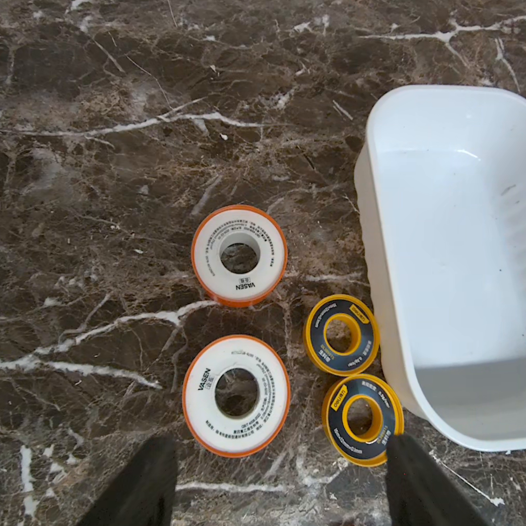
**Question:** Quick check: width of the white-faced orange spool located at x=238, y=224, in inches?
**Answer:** 2.8

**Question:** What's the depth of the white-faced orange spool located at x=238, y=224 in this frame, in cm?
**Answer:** 26.9

